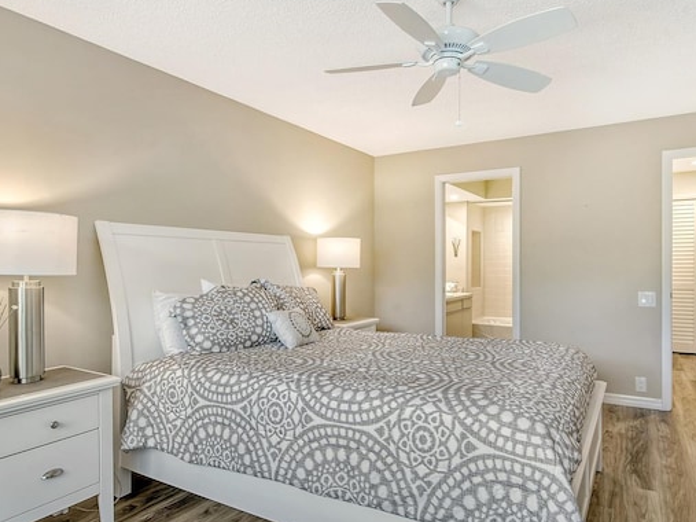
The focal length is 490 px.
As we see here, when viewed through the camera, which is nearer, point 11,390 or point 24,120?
point 11,390

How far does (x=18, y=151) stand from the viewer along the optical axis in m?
2.46

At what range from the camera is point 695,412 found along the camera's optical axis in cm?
397

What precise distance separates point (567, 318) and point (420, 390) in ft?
10.3

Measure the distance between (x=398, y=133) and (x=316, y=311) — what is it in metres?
2.02

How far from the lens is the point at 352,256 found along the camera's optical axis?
4346 mm

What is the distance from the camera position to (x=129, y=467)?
2581 mm

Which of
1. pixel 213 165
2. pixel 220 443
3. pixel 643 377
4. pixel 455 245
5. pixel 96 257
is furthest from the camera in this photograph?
pixel 455 245

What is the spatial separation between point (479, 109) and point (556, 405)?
2.73 m

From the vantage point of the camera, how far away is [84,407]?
2135mm

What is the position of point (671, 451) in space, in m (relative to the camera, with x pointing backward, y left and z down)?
(-3.16, -2.13, 1.25)

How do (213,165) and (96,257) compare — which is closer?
(96,257)

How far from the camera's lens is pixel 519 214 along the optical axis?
4.67 metres

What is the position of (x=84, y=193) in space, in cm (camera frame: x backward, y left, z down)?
(-274, 147, -38)

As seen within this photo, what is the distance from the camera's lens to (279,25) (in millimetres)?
2551

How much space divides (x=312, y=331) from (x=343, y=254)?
4.52 feet

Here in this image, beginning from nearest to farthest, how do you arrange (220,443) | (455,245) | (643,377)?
(220,443)
(643,377)
(455,245)

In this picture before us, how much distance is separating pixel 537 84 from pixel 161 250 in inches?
91.5

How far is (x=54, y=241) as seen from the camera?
6.94ft

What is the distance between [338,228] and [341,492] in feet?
10.8

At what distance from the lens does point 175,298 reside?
9.25 feet

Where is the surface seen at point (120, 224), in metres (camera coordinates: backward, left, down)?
(-2.85, 1.33, -0.21)

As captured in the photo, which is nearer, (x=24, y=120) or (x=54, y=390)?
(x=54, y=390)
